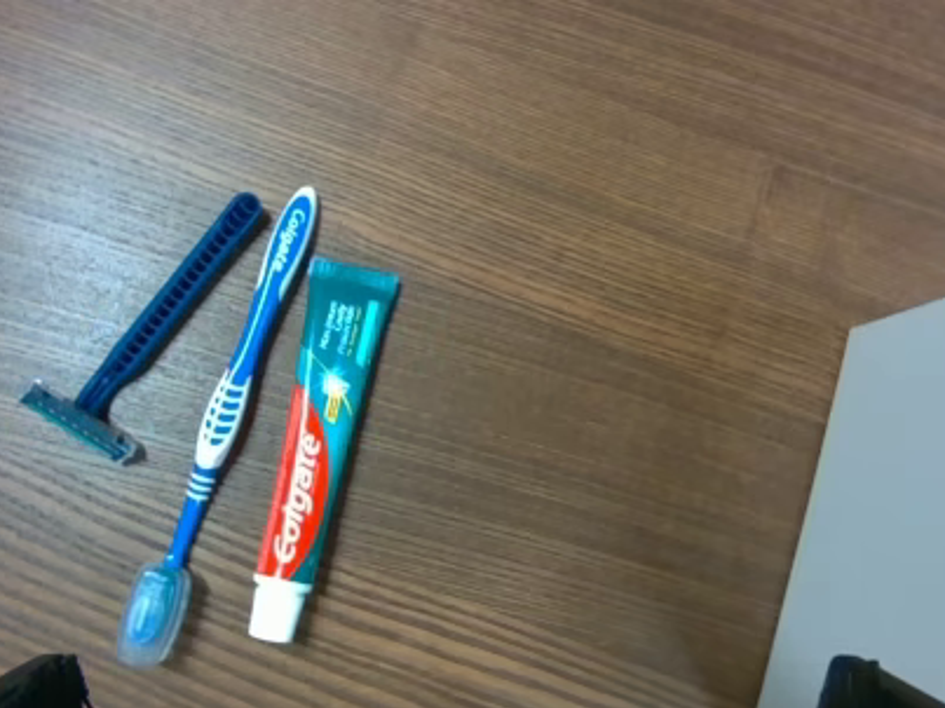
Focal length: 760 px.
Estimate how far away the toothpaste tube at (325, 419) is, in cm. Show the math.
Real span ≈ 14.2 cm
Endpoints: (281, 641), (356, 268)
Span in pixels = √((356 - 281)² + (641 - 268)²) = 380 px
Depth = focal length · real span / span in pixels = 760 · 14.2 / 380 = 28.4 cm
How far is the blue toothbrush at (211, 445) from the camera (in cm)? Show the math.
Real span ≈ 18.2 cm
Endpoints: (137, 665), (296, 194)
Span in pixels = √((296 - 137)² + (665 - 194)²) = 497 px
Depth = focal length · real span / span in pixels = 760 · 18.2 / 497 = 27.8 cm
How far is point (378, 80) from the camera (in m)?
0.311
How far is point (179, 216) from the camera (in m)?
0.297
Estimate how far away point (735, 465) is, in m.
0.313
